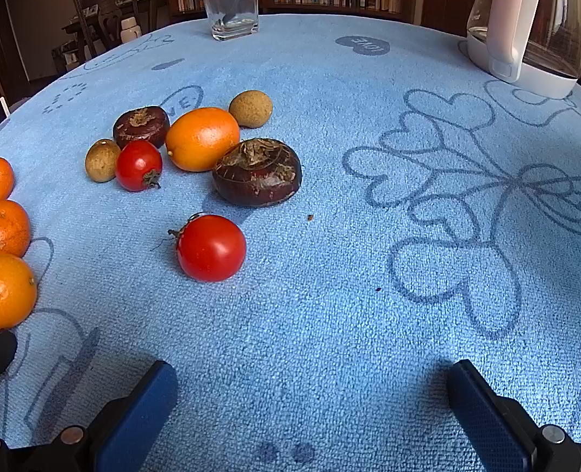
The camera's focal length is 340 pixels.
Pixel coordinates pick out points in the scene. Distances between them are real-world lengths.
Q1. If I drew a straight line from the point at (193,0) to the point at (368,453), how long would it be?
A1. Approx. 257.1cm

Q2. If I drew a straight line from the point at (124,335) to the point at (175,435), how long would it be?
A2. Approx. 4.7cm

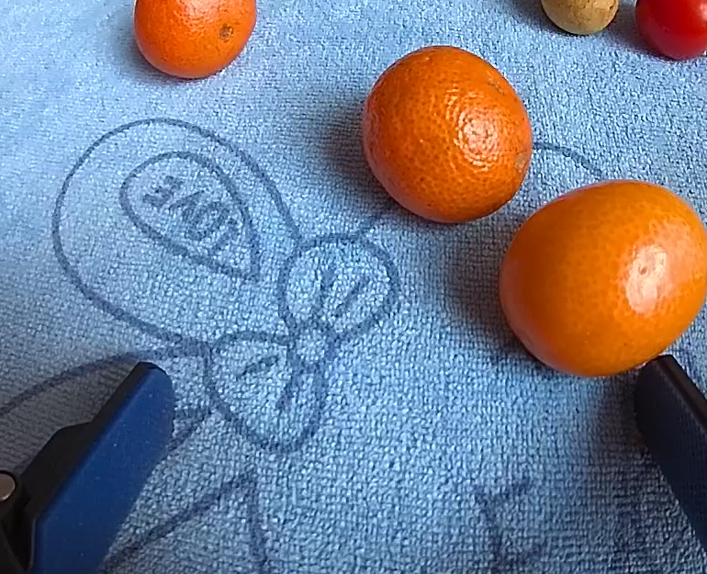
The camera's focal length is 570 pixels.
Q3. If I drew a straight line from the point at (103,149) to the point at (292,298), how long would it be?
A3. Approx. 7.8cm

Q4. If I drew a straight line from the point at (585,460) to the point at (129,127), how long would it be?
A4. Approx. 14.9cm

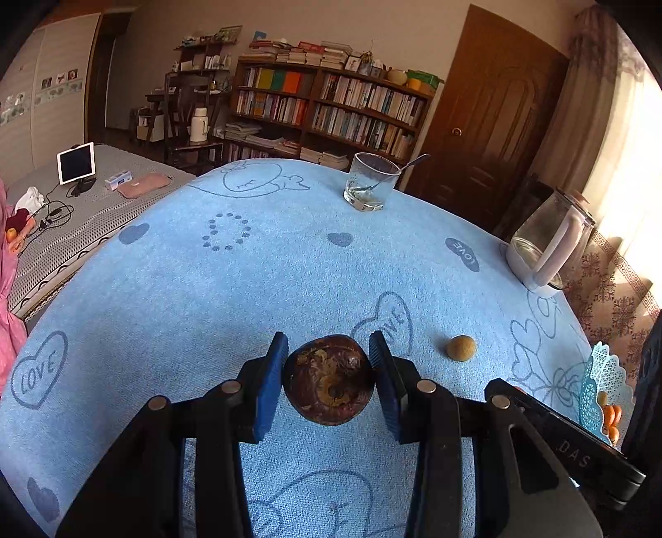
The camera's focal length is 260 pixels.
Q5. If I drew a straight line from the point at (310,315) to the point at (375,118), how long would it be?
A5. Approx. 178.7cm

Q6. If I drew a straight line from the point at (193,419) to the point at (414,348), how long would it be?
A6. Approx. 19.3cm

